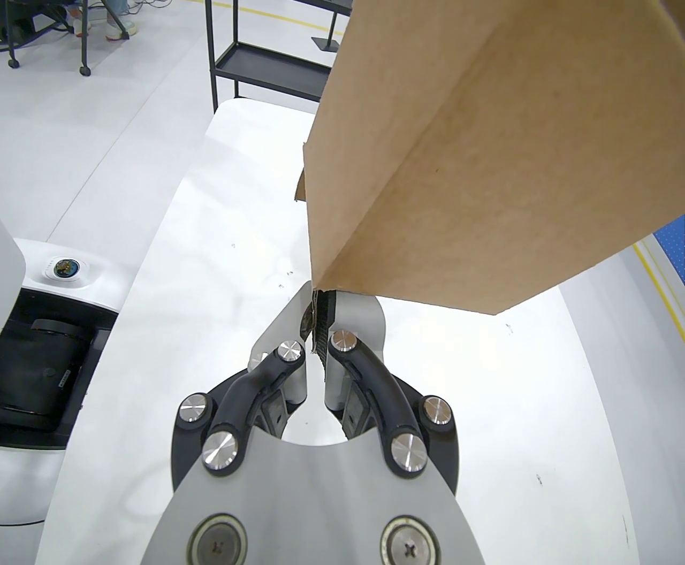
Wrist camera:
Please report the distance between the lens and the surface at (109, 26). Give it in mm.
1478

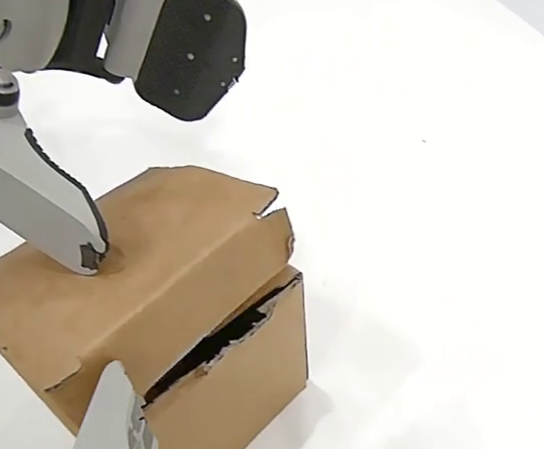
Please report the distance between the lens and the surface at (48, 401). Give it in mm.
120

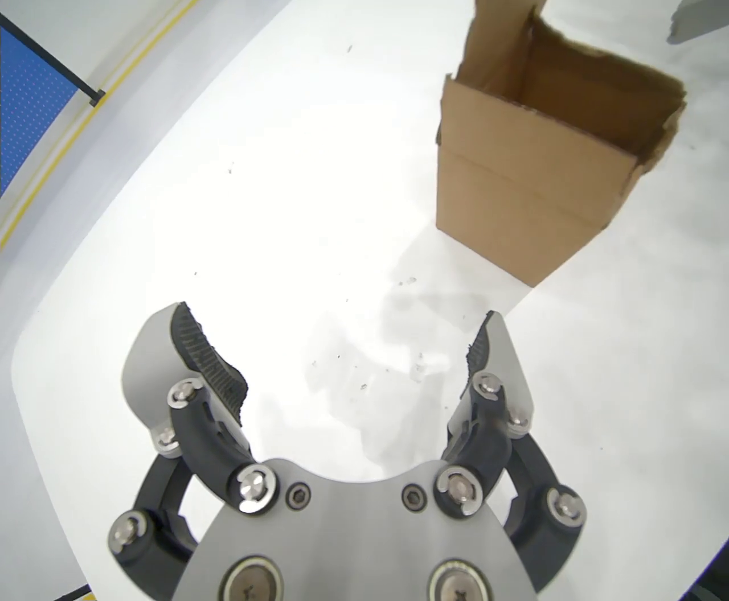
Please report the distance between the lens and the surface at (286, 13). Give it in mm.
311

